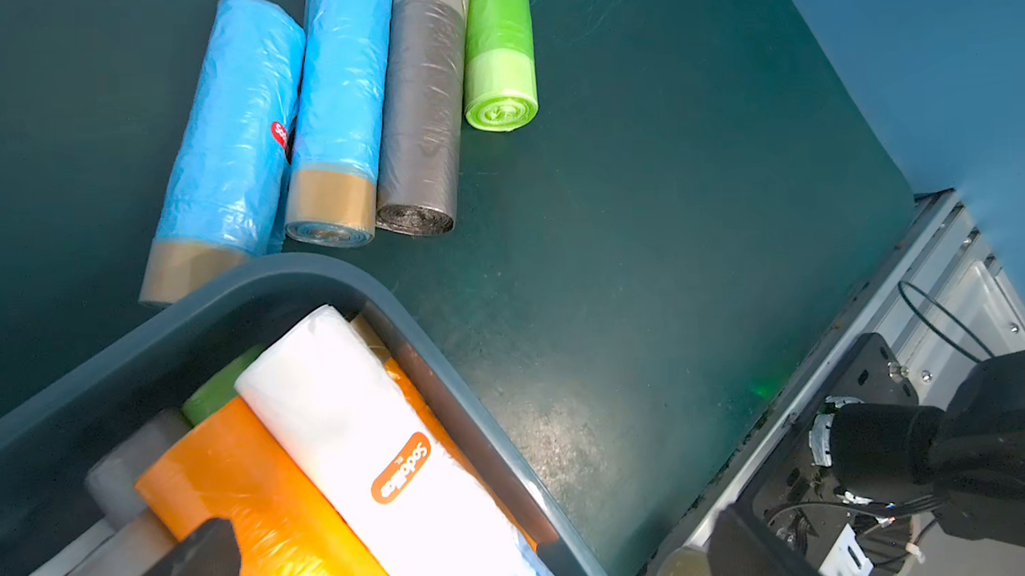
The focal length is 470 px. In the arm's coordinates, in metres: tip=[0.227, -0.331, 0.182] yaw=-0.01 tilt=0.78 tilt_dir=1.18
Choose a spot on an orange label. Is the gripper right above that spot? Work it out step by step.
Orange label: pixel (401, 469)
Where the gripper would land: (388, 456)
Error right in the image ≈ 0.005 m
Error up in the image ≈ -0.005 m
Image right, in the arm's axes = (cos(yaw), sin(yaw)) = (cos(-0.01), sin(-0.01)) = (1.000, -0.010)
Image up, in the arm's axes = (-sin(yaw), cos(yaw)) = (0.010, 1.000)
Move = error right × image right + error up × image up = 0.005 × (1.000, -0.010) + (-0.005) × (0.010, 1.000) = (0.005, -0.005) m
New position = tip + move = (0.227, -0.331) + (0.005, -0.005) = (0.232, -0.336) m
Length of the move = √(0.005² + (-0.005)²) = 0.007 m
Lined up (within 0.02 m)? 0.007 < 0.02, so yes
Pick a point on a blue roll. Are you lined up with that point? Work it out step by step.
Blue roll: pixel (235, 117)
Where the gripper would land: (388, 456)
Error right in the image ≈ -0.069 m
Error up in the image ≈ 0.138 m
Image right, in the arm's axes = (cos(yaw), sin(yaw)) = (cos(-0.01), sin(-0.01)) = (1.000, -0.010)
Image up, in the arm's axes = (-sin(yaw), cos(yaw)) = (0.010, 1.000)
Move = error right × image right + error up × image up = -0.069 × (1.000, -0.010) + 0.138 × (0.010, 1.000) = (-0.068, 0.139) m
New position = tip + move = (0.227, -0.331) + (-0.068, 0.139) = (0.159, -0.192) m
Length of the move = √((-0.068)² + 0.139²) = 0.155 m
Lined up (within 0.02 m)? 0.155 ≥ 0.02, so no
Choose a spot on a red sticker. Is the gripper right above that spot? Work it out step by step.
Red sticker: pixel (279, 134)
Where the gripper would land: (388, 456)
Error right in the image ≈ -0.050 m
Error up in the image ≈ 0.135 m
Image right, in the arm's axes = (cos(yaw), sin(yaw)) = (cos(-0.01), sin(-0.01)) = (1.000, -0.010)
Image up, in the arm's axes = (-sin(yaw), cos(yaw)) = (0.010, 1.000)
Move = error right × image right + error up × image up = -0.050 × (1.000, -0.010) + 0.135 × (0.010, 1.000) = (-0.049, 0.136) m
New position = tip + move = (0.227, -0.331) + (-0.049, 0.136) = (0.178, -0.195) m
Length of the move = √((-0.049)² + 0.136²) = 0.145 m
Lined up (within 0.02 m)? 0.145 ≥ 0.02, so no
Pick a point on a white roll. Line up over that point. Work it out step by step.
White roll: pixel (336, 399)
Where the gripper would land: (388, 456)
Error right in the image ≈ -0.019 m
Error up in the image ≈ 0.019 m
Image right, in the arm's axes = (cos(yaw), sin(yaw)) = (cos(-0.01), sin(-0.01)) = (1.000, -0.010)
Image up, in the arm's axes = (-sin(yaw), cos(yaw)) = (0.010, 1.000)
Move = error right × image right + error up × image up = -0.019 × (1.000, -0.010) + 0.019 × (0.010, 1.000) = (-0.019, 0.019) m
New position = tip + move = (0.227, -0.331) + (-0.019, 0.019) = (0.208, -0.312) m
Length of the move = √((-0.019)² + 0.019²) = 0.027 m
Lined up to begin with (within 0.02 m)? 0.027 ≥ 0.02, so no
